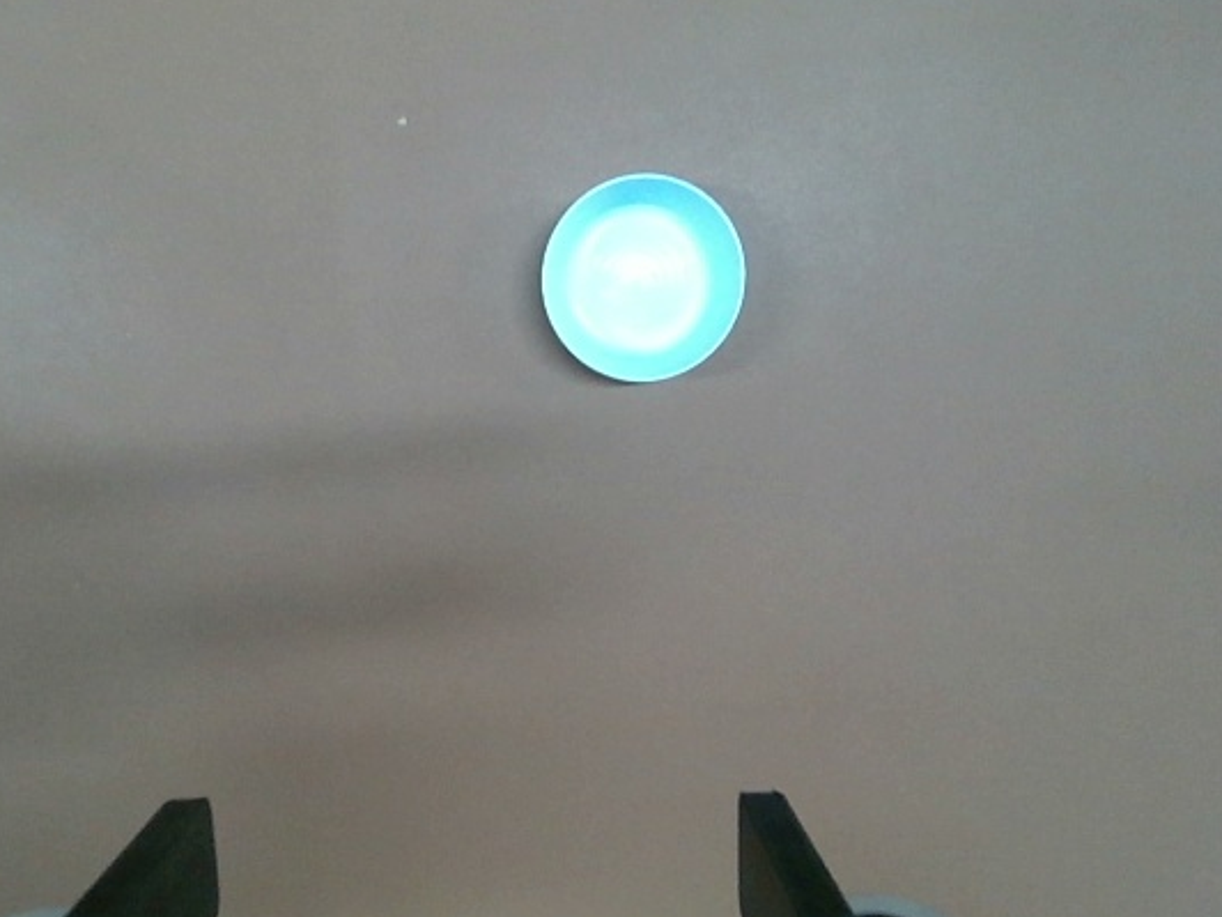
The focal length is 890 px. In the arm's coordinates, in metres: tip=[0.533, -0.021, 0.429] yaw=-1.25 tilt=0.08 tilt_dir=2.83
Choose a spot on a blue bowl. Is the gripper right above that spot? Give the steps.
Blue bowl: pixel (646, 258)
Where the gripper would land: (544, 459)
Gap right in the picture ≈ 0.067 m
Gap up in the picture ≈ 0.128 m
Picture right, in the arm's axes = (cos(yaw), sin(yaw)) = (cos(-1.25), sin(-1.25)) = (0.315, -0.949)
Picture up, in the arm's axes = (-sin(yaw), cos(yaw)) = (0.949, 0.315)
Move = gap right × picture right + gap up × picture up = 0.067 × (0.315, -0.949) + 0.128 × (0.949, 0.315) = (0.143, -0.023) m
New position = tip + move = (0.533, -0.021) + (0.143, -0.023) = (0.676, -0.044) m
Distance to move = √(0.143² + (-0.023)²) = 0.145 m
Lined up (within 0.02 m)? 0.145 ≥ 0.02, so no
